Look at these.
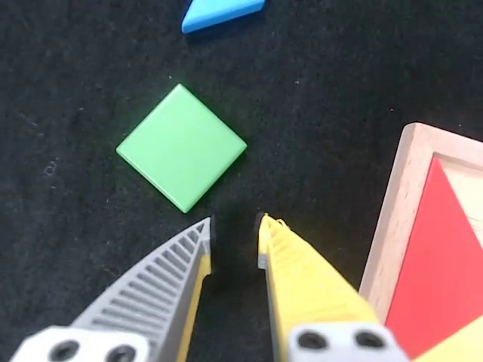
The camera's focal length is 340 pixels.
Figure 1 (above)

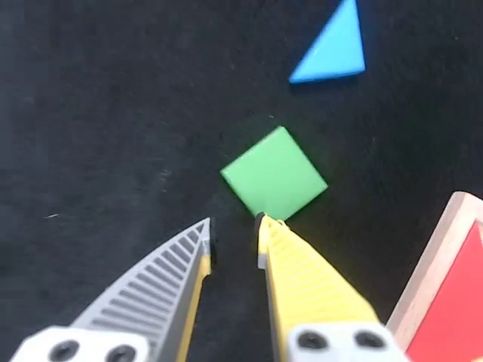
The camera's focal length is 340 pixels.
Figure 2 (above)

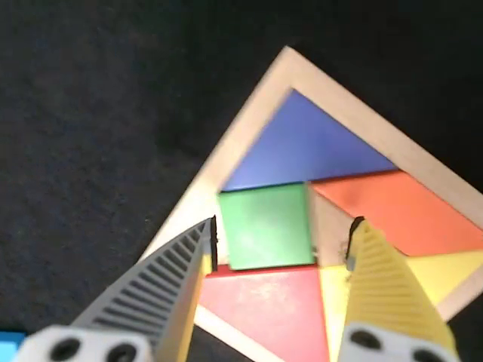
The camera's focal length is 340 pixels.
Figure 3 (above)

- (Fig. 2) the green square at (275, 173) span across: 0.035 m
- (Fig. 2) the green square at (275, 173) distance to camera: 0.153 m
